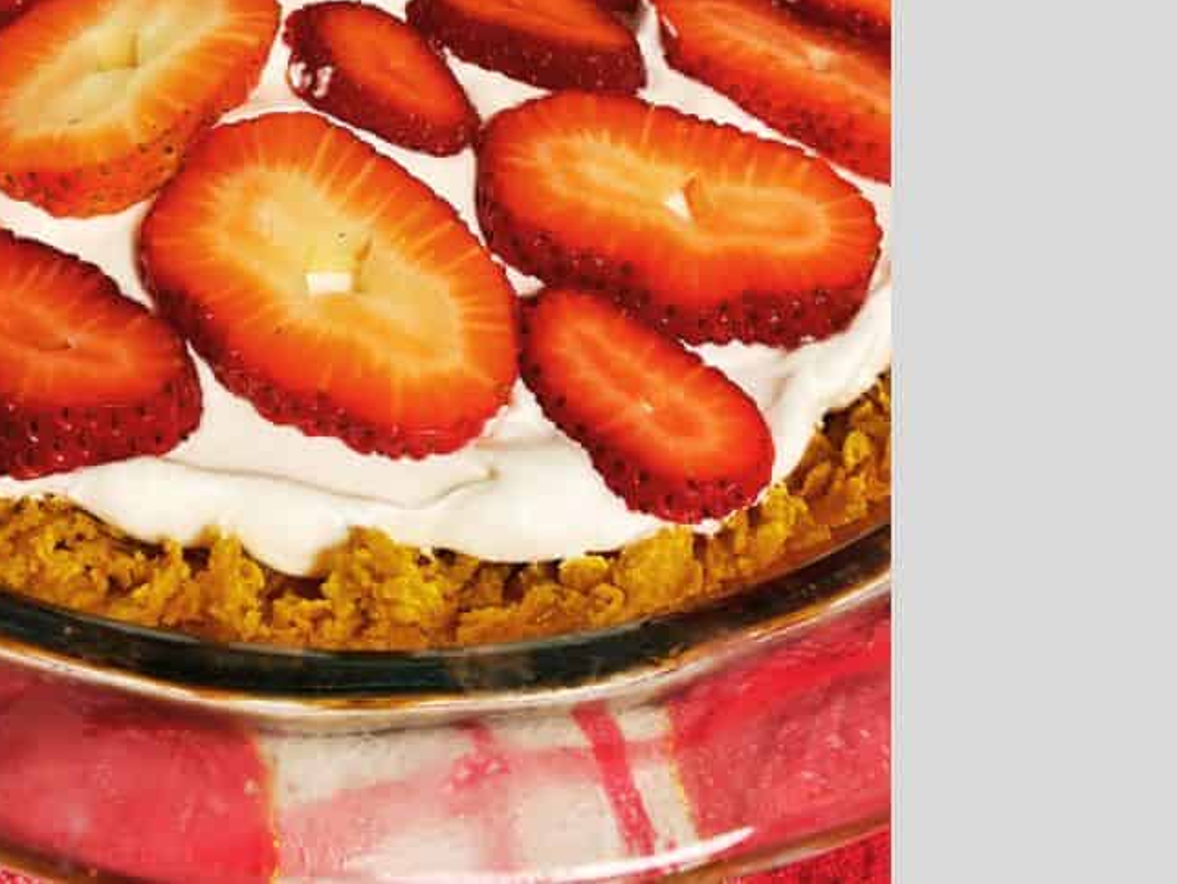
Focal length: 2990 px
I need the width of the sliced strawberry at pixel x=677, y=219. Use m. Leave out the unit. 0.034
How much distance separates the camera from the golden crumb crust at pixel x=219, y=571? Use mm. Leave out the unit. 443
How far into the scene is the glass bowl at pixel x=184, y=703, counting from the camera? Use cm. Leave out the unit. 43.6
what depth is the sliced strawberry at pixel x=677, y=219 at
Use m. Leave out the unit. 0.481
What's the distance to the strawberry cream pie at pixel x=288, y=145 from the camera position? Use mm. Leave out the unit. 483
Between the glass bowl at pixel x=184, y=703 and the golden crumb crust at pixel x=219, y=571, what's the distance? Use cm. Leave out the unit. 2.0
